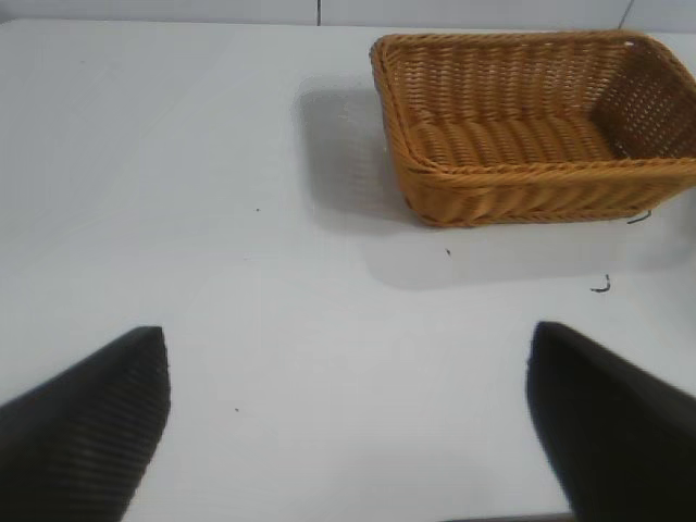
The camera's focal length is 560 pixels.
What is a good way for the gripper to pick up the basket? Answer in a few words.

Grip it firmly by the rim

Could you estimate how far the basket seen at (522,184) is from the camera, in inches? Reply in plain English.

Roughly 16.0 inches.

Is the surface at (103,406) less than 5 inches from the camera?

Yes

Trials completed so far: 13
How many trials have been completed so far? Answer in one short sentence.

So far, 13 trials have been completed.

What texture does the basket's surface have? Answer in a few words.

A woven, wicker-like texture

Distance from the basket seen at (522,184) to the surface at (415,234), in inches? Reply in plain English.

4.0 inches or so.

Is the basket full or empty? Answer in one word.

Empty

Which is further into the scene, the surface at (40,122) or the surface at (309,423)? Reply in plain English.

It's the surface at (40,122).

